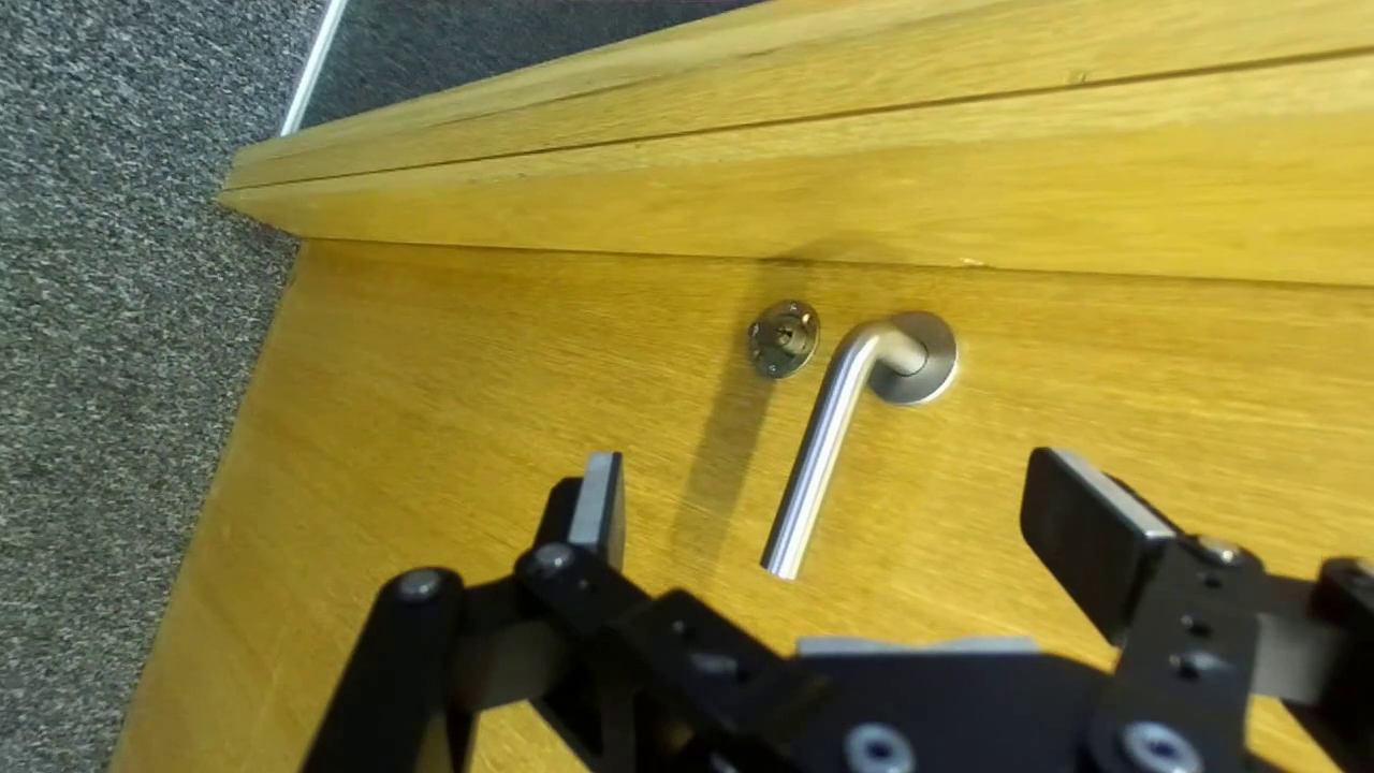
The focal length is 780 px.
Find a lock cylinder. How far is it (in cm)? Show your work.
Position in the image: (785, 339)
Endpoints: (752, 363), (815, 313)
Size in pixels = sqrt((815 - 752)^2 + (363 - 313)^2) = 80 px
Actual size: about 4.7 cm
Distance from the camera = focal length * actual size / size in pixels = 780 * 4.7 / 80 = 45.8 cm
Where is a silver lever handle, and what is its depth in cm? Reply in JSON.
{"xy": [820, 462], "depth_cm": 33.6}
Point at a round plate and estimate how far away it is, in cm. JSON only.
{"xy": [936, 364], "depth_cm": 36.7}
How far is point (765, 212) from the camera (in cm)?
39.1
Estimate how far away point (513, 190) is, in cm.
50.5
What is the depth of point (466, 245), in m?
0.755
